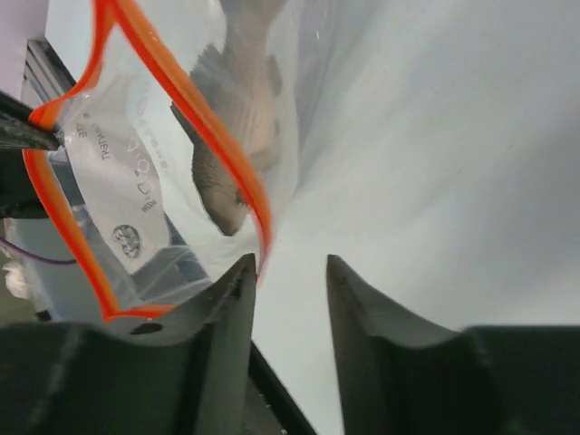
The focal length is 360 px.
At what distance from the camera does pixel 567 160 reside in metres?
0.208

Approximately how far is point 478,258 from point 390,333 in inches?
8.26

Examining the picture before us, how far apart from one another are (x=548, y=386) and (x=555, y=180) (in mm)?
231

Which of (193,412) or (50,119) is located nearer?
(193,412)

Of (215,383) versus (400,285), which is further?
(400,285)

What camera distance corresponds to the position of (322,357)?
351 millimetres

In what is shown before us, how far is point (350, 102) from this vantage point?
0.285 m

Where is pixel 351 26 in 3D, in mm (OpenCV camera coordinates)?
(44, -150, 272)

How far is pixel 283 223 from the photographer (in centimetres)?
35.1

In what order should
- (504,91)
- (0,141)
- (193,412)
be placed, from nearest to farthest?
(193,412) < (0,141) < (504,91)

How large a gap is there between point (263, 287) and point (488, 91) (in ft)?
0.899

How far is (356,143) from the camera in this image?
0.288 meters

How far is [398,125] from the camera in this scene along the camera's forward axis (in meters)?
0.265

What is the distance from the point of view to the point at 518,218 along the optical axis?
228mm

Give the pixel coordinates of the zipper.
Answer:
(258, 204)

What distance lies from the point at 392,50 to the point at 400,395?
0.845 feet

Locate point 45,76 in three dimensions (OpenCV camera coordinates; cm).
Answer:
(-44.0, -25.4, 62.0)

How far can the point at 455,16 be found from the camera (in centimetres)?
22.9
